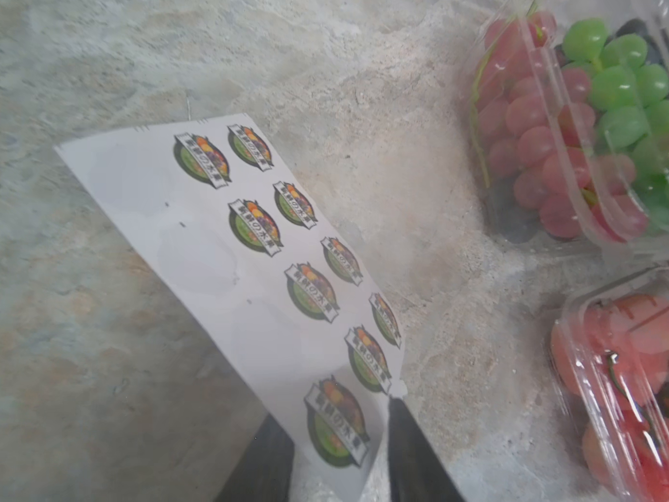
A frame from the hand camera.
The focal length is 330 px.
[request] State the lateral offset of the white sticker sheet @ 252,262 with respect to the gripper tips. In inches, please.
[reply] 1.0 inches to the left
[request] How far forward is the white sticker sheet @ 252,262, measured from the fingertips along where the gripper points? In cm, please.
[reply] 1.8 centimetres
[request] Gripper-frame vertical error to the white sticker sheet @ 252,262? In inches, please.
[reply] 1.4 inches up
